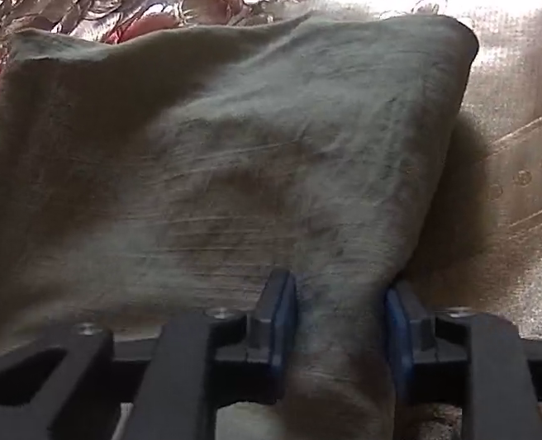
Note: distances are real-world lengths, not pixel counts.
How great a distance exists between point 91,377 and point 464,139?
0.532 feet

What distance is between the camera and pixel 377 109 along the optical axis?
0.160 meters

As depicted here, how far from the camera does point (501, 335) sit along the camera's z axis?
0.088 metres

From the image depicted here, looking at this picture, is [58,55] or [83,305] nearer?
[83,305]

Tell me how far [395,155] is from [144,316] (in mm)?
83

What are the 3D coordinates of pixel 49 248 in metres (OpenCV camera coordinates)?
(-0.080, 0.012, 0.213)

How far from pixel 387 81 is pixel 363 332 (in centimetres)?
7.1

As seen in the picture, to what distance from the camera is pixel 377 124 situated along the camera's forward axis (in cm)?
15.8

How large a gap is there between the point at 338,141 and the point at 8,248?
14.3 centimetres

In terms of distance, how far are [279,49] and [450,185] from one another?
7.2 centimetres

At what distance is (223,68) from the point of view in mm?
197

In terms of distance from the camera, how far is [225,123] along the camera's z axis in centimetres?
17.9

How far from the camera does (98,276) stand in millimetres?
186

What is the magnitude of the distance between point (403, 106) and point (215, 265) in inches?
2.61

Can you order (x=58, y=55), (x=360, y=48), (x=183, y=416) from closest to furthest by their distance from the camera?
(x=183, y=416), (x=360, y=48), (x=58, y=55)

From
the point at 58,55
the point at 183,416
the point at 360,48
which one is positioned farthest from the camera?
the point at 58,55

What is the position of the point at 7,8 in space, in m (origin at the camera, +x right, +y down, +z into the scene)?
(-0.207, -0.156, 0.425)

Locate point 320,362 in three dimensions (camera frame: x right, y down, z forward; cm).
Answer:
(1.1, 3.3, 13.7)

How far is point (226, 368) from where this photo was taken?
94 millimetres

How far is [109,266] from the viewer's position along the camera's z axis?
0.185m

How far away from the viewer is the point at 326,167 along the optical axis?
15.9cm

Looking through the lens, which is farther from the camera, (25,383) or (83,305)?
(83,305)

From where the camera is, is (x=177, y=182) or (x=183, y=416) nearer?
(x=183, y=416)
